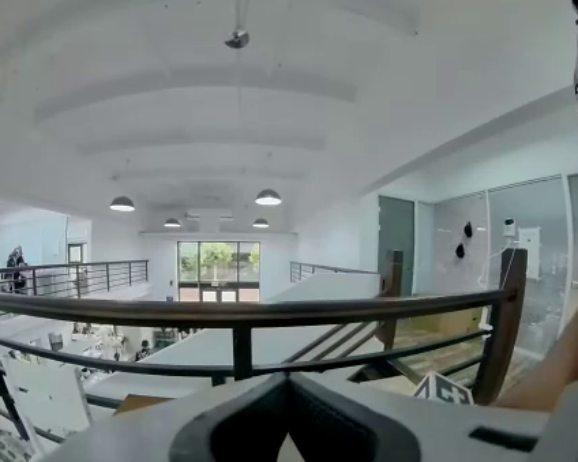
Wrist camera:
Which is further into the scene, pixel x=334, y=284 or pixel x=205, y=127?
pixel x=205, y=127

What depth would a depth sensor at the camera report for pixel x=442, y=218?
3.57 m

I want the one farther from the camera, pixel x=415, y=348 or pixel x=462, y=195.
pixel x=462, y=195

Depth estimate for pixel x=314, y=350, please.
2.08 m

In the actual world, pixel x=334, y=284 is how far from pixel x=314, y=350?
0.82 m

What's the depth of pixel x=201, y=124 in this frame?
3.60 m

